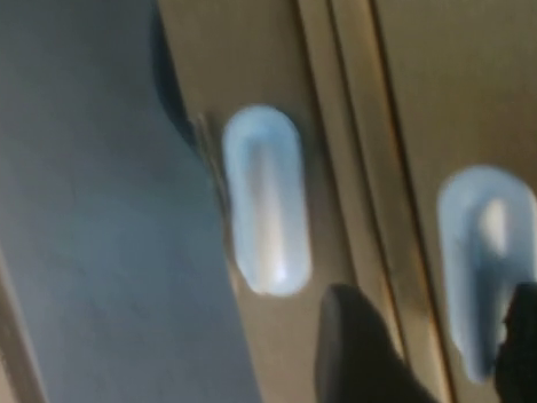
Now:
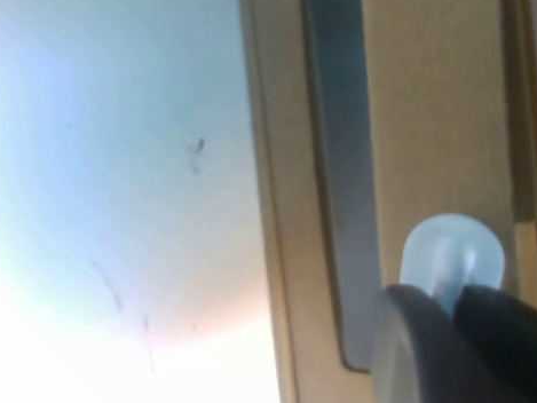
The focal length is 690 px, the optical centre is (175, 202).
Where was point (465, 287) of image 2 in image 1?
moved
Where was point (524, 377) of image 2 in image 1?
on the gripper
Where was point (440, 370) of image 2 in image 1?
on the gripper
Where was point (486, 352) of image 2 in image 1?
on the gripper
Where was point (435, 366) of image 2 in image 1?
on the gripper
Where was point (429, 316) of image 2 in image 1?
on the gripper
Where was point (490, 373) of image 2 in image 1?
on the gripper
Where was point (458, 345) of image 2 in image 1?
on the gripper
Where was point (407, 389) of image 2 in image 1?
on the gripper
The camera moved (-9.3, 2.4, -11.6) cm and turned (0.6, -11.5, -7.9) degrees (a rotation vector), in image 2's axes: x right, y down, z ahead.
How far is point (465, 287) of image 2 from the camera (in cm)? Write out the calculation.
In image 1: it moved, so can't triangulate
Depth by eye ≈ 11.6 cm
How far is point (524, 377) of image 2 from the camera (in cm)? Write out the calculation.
In image 1: it moves with the camera, so can't triangulate
Depth by eye ≈ 9.8 cm
